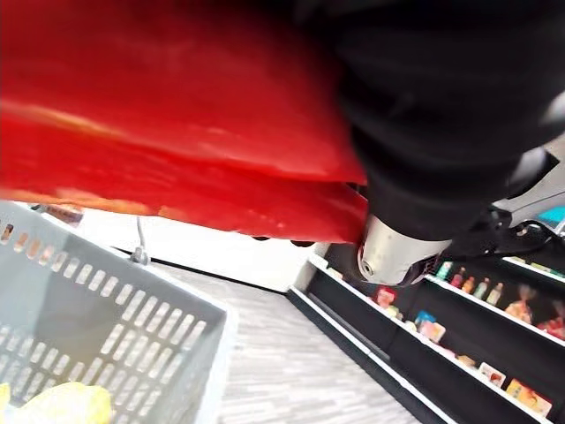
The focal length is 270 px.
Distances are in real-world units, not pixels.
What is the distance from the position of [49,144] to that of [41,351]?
29.7 centimetres

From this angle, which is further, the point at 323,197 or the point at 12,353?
the point at 12,353

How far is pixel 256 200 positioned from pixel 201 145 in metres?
0.03

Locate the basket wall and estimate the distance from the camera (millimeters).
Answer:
(105, 318), 261 millimeters

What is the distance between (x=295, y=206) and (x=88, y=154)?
59 mm

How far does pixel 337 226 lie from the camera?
103 millimetres

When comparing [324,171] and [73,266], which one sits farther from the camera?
[73,266]

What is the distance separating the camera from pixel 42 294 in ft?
0.82

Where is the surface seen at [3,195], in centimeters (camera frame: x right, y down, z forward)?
(-7.6, -0.6, 7.0)

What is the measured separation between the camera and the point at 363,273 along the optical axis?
4.43 inches

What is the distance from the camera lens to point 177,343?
0.896ft

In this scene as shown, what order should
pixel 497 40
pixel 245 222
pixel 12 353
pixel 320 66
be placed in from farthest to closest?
pixel 12 353 > pixel 245 222 > pixel 320 66 > pixel 497 40

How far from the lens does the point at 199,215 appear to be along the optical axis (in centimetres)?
8.6

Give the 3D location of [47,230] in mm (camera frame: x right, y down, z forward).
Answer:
(-230, 10, 252)

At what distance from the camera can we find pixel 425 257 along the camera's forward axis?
92 millimetres

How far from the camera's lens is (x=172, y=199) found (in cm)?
8.0

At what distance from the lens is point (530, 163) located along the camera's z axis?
0.355 ft
